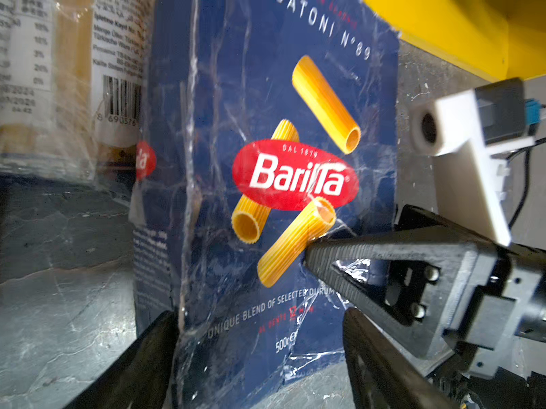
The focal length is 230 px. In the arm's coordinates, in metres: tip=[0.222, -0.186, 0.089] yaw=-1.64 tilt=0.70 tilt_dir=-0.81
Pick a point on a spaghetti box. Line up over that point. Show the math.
Spaghetti box: at (267, 148)
Spot straight below the gripper: (242, 310)
Error right in the picture ≈ 0.010 m
Error up in the picture ≈ 0.072 m
Picture right, in the arm's axes = (cos(yaw), sin(yaw)) = (cos(-1.64), sin(-1.64)) = (-0.069, -0.998)
Picture up, in the arm's axes = (-sin(yaw), cos(yaw)) = (0.998, -0.069)
Move = error right * picture right + error up * picture up = 0.010 * (-0.069, -0.998) + 0.072 * (0.998, -0.069) = (0.071, -0.015) m
Target = tip + move = (0.222, -0.186) + (0.071, -0.015) = (0.293, -0.201) m
Distance to move = sqrt(0.071^2 + (-0.015)^2) = 0.073 m
Lined up already (within 0.02 m)? 0.073 >= 0.02, so no
